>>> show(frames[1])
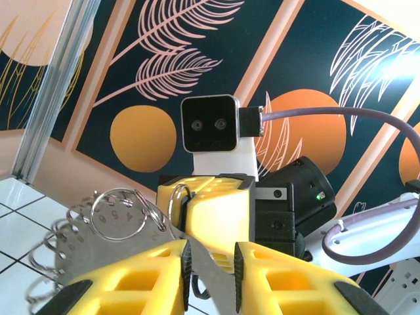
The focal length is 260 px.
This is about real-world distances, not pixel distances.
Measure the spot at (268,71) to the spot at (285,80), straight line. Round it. 5cm.
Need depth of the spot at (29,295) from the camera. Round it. 40cm.
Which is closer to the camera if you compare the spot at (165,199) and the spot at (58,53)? The spot at (165,199).
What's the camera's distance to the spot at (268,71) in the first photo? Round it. 61cm.
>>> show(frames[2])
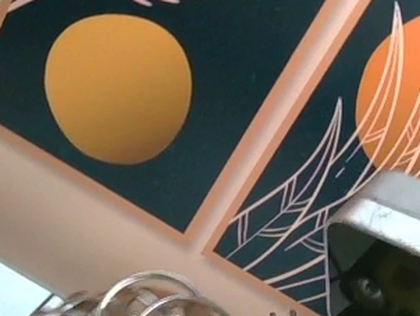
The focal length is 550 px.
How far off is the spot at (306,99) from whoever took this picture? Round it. 64cm.
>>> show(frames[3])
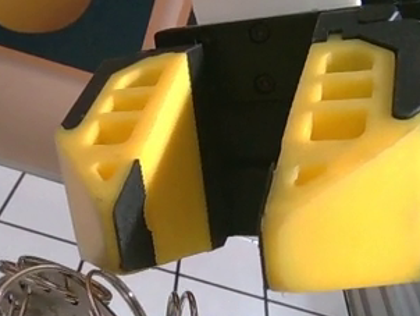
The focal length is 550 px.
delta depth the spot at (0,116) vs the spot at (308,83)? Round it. 58cm.
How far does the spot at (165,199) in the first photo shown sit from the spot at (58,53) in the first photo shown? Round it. 66cm.
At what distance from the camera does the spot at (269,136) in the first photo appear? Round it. 65cm.
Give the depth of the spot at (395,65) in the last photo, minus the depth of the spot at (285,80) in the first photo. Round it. -50cm.
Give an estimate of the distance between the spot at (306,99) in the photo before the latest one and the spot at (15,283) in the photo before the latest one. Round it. 39cm.
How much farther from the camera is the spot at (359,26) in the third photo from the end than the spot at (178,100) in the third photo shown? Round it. 44cm.
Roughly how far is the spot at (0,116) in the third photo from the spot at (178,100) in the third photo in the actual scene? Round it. 62cm.
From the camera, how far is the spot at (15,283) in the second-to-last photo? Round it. 63cm.
